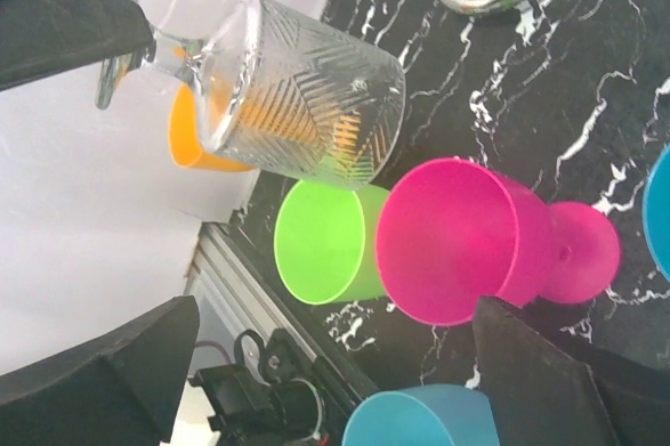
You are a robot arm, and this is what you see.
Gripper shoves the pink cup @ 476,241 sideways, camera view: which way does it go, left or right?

right

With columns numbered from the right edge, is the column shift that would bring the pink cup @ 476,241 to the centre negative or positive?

positive

